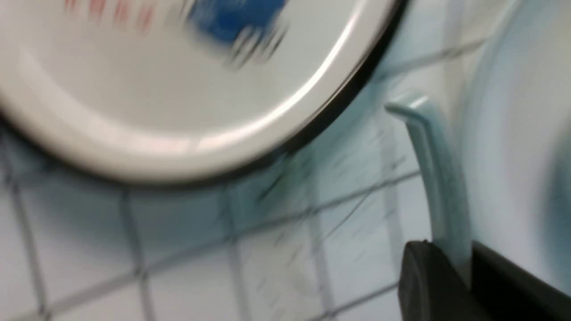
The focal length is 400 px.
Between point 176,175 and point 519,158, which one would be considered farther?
point 519,158

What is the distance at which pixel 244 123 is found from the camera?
182mm

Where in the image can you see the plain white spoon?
(439, 178)

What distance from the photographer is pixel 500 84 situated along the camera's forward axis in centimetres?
21.1

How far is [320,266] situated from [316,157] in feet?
0.182

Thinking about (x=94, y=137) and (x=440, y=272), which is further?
(x=94, y=137)

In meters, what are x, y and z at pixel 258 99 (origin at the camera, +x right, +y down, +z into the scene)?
(-0.016, -0.031, 0.184)

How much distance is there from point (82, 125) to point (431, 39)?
16.7 centimetres

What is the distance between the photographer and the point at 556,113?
219 millimetres

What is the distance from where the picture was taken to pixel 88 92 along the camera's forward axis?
0.169 m

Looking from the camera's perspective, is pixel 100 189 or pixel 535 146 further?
pixel 535 146

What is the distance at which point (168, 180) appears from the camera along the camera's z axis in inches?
6.59

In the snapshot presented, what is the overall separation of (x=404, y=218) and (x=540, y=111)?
0.093 meters

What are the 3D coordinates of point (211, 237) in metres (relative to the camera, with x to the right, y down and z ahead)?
(-0.039, 0.033, 0.193)

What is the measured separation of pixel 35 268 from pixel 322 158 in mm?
139

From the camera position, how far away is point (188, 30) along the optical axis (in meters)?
0.177

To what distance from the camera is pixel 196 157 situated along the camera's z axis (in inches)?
6.83

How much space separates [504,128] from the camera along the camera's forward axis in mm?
214
